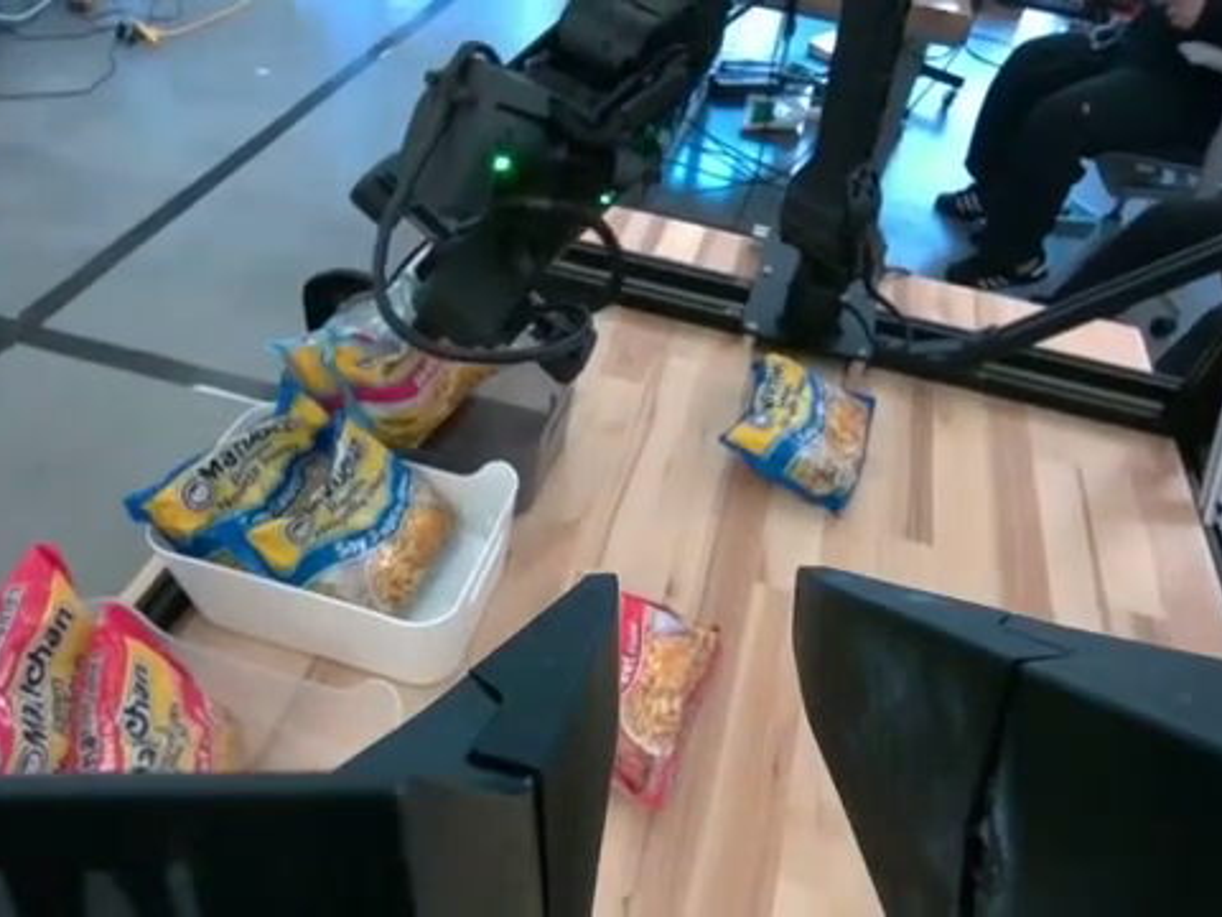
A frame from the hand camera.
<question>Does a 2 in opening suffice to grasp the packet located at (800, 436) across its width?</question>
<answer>no</answer>
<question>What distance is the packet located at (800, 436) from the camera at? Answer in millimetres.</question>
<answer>664 mm</answer>
